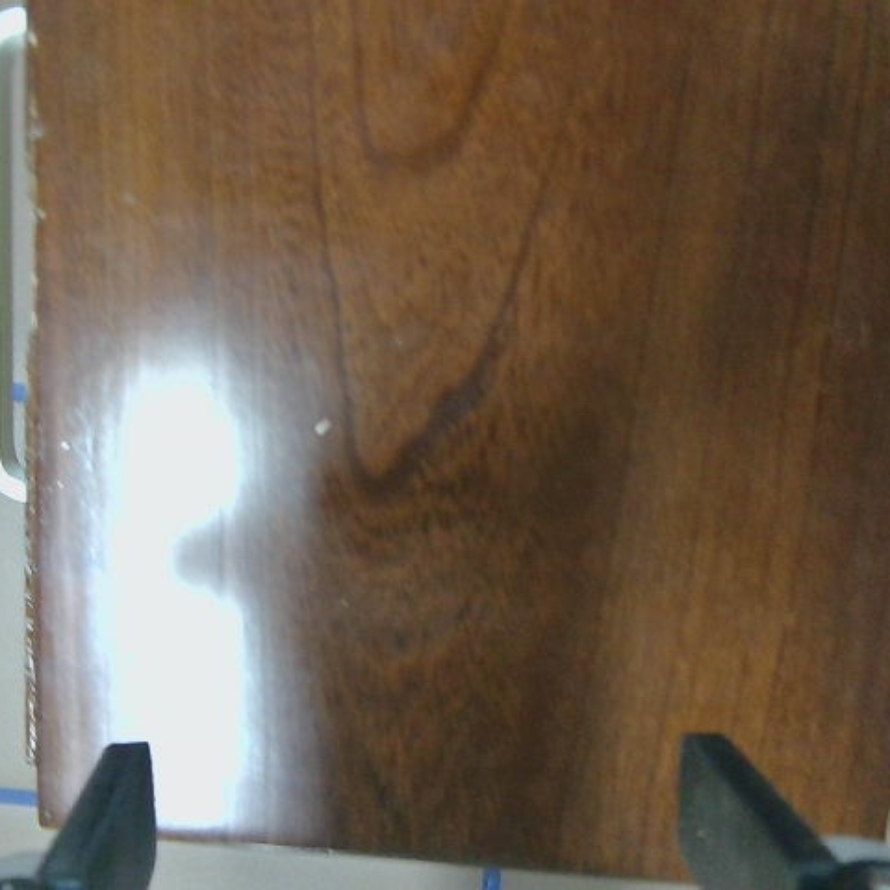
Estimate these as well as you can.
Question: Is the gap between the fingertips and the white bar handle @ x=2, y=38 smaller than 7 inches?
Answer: No

